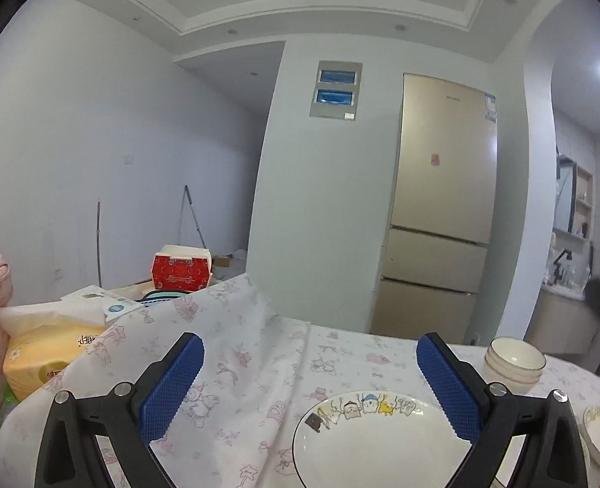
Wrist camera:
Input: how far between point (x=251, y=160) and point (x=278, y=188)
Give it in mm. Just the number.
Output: 2480
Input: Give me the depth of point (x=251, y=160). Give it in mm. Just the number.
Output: 3966
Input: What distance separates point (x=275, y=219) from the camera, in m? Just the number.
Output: 1.80
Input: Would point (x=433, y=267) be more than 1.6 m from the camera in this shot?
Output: no
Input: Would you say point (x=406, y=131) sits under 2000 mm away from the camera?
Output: yes
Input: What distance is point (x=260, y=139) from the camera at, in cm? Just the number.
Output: 408
